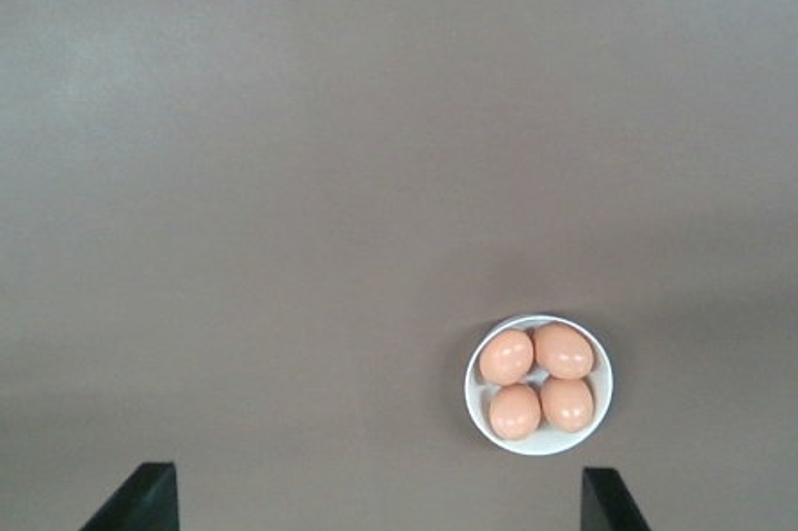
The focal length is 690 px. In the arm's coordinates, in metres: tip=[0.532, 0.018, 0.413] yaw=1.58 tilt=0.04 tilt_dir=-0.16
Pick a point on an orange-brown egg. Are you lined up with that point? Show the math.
Orange-brown egg: pixel (566, 398)
Spot straight below the gripper: (415, 229)
Gap right in the picture ≈ 0.119 m
Gap up in the picture ≈ -0.129 m
Picture right, in the arm's axes = (cos(yaw), sin(yaw)) = (cos(1.58), sin(1.58)) = (-0.009, 1.000)
Picture up, in the arm's axes = (-sin(yaw), cos(yaw)) = (-1.000, -0.009)
Move = gap right · picture right + gap up · picture up = 0.119 · (-0.009, 1.000) + (-0.129) · (-1.000, -0.009) = (0.128, 0.120) m
Target = tip + move = (0.532, 0.018) + (0.128, 0.120) = (0.660, 0.138) m
Length of the move = √(0.128² + 0.120²) = 0.175 m
Lined up (within 0.02 m)? 0.175 ≥ 0.02, so no
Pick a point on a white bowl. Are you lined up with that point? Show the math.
White bowl: pixel (546, 441)
Spot straight below the gripper: (415, 229)
Gap right in the picture ≈ 0.105 m
Gap up in the picture ≈ -0.171 m
Picture right, in the arm's axes = (cos(yaw), sin(yaw)) = (cos(1.58), sin(1.58)) = (-0.009, 1.000)
Picture up, in the arm's axes = (-sin(yaw), cos(yaw)) = (-1.000, -0.009)
Move = gap right · picture right + gap up · picture up = 0.105 · (-0.009, 1.000) + (-0.171) · (-1.000, -0.009) = (0.170, 0.107) m
Target = tip + move = (0.532, 0.018) + (0.170, 0.107) = (0.702, 0.125) m
Length of the move = √(0.170² + 0.107²) = 0.201 m
Lined up (within 0.02 m)? 0.201 ≥ 0.02, so no
